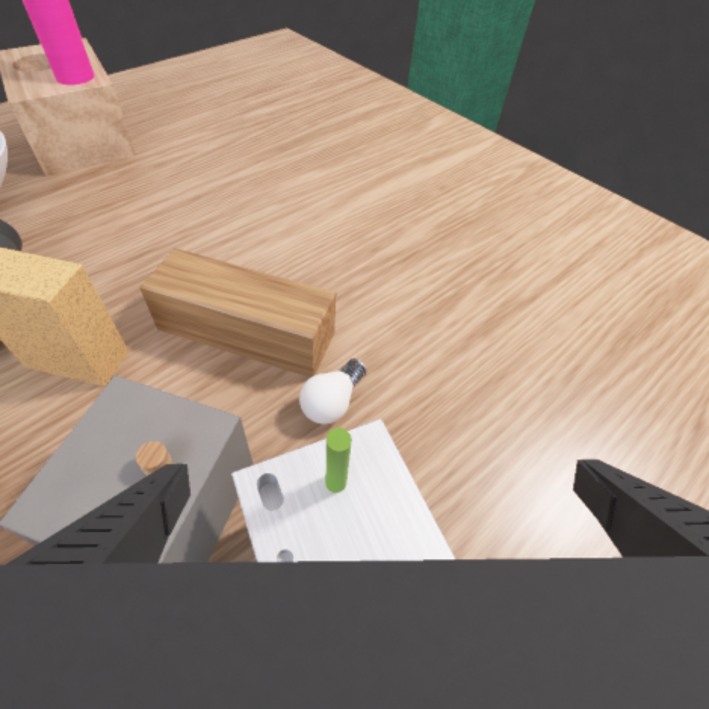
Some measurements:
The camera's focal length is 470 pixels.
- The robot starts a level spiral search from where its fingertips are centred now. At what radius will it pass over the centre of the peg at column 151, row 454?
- about 3.7 in
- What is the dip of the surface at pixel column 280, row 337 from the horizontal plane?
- about 89°
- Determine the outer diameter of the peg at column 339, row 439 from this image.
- about 0.3 in
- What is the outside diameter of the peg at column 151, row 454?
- about 0.5 in
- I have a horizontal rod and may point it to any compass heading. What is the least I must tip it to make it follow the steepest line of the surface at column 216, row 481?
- about 90°
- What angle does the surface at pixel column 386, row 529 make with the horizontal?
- about 0°
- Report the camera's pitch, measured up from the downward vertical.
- about 37°
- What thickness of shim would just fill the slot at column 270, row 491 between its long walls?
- about 0.3 in
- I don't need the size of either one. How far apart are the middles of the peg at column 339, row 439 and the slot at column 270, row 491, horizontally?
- about 1.0 in
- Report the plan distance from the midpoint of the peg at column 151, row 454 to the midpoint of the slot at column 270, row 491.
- about 2.1 in
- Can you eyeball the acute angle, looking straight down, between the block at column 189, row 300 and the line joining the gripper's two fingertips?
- about 20°
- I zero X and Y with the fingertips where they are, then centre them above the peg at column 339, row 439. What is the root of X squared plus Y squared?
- about 1.2 in
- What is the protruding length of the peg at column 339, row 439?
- about 1.5 in
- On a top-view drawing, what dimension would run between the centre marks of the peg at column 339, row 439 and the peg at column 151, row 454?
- about 3.0 in
